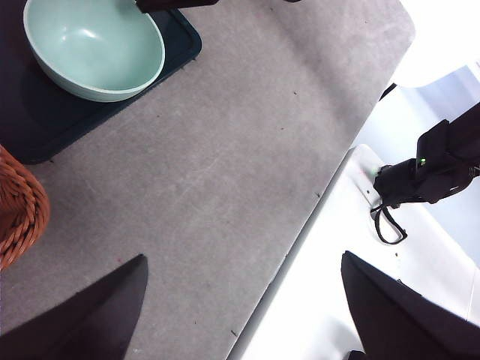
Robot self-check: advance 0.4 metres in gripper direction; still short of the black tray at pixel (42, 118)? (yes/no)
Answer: no
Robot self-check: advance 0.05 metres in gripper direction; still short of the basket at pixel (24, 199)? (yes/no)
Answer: yes
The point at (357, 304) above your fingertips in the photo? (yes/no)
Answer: No.
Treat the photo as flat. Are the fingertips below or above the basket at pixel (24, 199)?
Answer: In the photo, the fingertips are below the basket at pixel (24, 199).
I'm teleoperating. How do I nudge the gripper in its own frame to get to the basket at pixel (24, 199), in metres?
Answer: It's 0.159 metres to the left, 0.028 metres down and 0.120 metres forward.
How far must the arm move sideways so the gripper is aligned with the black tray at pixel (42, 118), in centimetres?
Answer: Estimate: 19.0 centimetres to the left.
